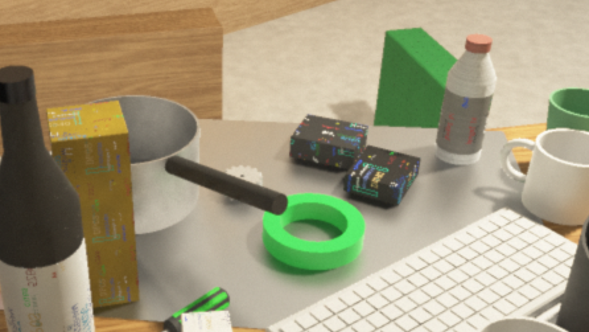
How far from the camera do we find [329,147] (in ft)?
3.378

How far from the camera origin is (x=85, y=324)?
0.664 m

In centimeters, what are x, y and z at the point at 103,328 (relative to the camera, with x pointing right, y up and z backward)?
(-18.8, -16.1, -75.9)

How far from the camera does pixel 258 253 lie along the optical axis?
2.876 feet

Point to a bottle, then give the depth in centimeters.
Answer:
[38, 250], 59.3 centimeters

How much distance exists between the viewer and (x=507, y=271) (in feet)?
2.802

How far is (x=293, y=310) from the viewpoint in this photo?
31.54 inches

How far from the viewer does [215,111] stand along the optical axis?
2.894m

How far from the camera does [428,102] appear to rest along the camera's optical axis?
2428mm

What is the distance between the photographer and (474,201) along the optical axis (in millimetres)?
990

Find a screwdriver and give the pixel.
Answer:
[173, 322]

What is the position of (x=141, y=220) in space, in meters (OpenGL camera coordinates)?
(-0.173, -0.062, -0.883)

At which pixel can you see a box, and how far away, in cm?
(382, 175), 98.2 cm
